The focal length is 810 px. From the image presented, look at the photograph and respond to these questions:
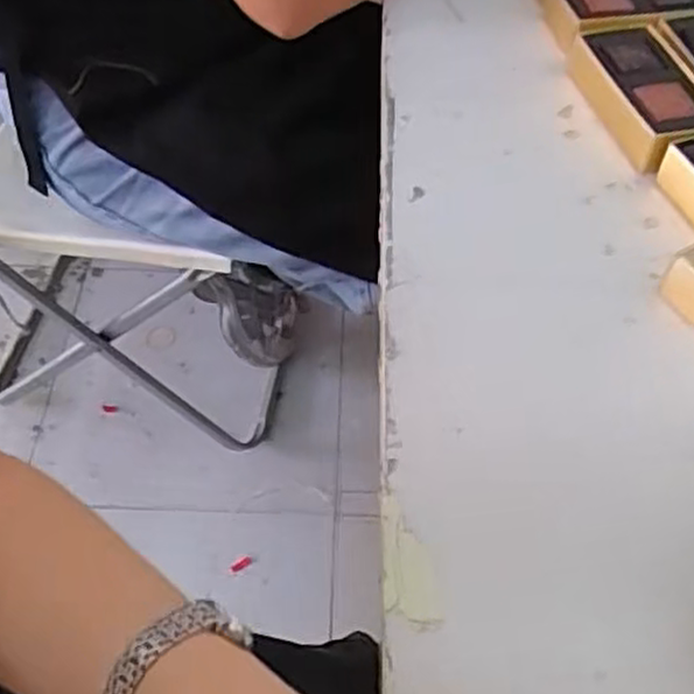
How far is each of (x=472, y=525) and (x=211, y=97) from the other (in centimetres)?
54.6

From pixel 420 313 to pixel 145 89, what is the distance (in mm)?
455

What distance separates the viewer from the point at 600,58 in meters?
0.541

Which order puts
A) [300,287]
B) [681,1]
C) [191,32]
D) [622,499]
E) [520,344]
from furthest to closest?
[300,287]
[191,32]
[681,1]
[520,344]
[622,499]

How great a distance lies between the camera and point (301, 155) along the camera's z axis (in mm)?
807

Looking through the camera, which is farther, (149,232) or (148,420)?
(148,420)

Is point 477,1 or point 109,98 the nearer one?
point 477,1

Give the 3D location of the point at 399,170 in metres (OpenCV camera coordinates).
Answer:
(0.033, -0.111, 0.510)

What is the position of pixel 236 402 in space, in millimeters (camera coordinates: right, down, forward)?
(-172, 87, 1250)

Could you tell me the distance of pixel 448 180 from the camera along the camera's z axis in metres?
0.510

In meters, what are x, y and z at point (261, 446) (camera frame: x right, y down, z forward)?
(-0.126, 0.147, 1.197)

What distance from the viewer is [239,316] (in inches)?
46.97

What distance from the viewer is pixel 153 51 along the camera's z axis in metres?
0.792

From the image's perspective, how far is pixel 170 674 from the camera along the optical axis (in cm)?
27.0

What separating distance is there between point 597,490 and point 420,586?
104mm

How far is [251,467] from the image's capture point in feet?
3.888

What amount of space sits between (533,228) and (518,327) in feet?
0.233

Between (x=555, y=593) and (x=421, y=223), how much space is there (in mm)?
229

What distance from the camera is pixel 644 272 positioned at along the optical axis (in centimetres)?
46.9

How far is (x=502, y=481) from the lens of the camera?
15.40 inches

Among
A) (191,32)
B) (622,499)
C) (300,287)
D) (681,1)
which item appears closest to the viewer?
(622,499)

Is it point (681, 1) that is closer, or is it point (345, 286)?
point (681, 1)

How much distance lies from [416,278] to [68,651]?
260 millimetres
